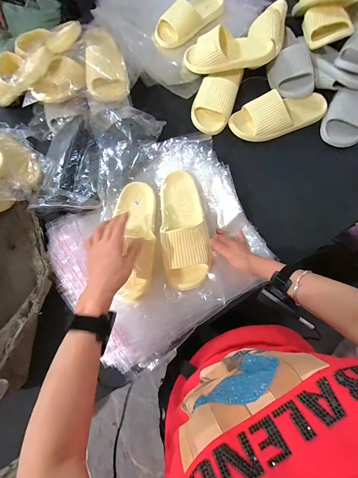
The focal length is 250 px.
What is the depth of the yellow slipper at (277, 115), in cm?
67.3
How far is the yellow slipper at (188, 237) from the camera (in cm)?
53.6
